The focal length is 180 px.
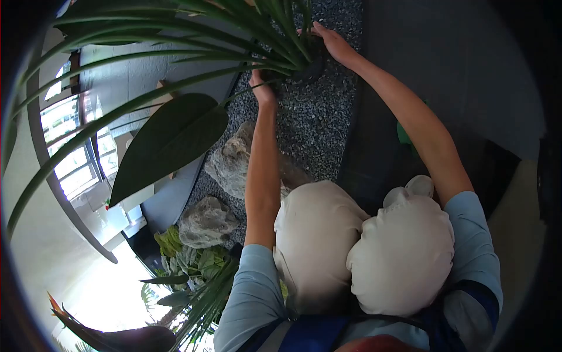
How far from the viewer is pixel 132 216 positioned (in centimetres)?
140.9

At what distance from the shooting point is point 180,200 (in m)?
0.98

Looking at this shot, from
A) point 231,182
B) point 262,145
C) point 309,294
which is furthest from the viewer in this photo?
point 231,182

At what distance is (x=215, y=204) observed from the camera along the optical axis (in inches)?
26.98

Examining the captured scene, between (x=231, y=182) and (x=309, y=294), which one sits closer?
(x=309, y=294)

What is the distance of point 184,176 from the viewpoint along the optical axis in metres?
0.89

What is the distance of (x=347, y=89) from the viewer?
15.42 inches

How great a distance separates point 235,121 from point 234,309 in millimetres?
527

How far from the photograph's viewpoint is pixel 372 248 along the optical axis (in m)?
0.14

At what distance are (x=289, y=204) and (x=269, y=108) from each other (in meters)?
0.28

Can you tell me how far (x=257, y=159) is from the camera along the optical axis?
1.258 feet

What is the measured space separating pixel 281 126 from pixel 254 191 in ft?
0.79

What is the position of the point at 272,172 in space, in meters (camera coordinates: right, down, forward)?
(-0.011, -0.015, 0.384)

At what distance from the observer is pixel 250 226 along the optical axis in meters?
0.33

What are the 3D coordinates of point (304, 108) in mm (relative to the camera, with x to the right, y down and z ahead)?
(72, -190, 453)

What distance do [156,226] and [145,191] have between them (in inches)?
27.48

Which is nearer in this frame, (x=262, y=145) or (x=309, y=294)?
(x=309, y=294)

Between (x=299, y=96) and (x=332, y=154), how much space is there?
18.5cm

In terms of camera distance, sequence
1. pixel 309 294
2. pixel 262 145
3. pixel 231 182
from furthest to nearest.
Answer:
1. pixel 231 182
2. pixel 262 145
3. pixel 309 294

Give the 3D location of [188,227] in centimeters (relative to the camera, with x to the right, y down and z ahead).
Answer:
(-40.9, 22.1, 73.4)

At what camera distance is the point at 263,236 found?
303mm

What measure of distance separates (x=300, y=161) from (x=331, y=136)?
0.12m
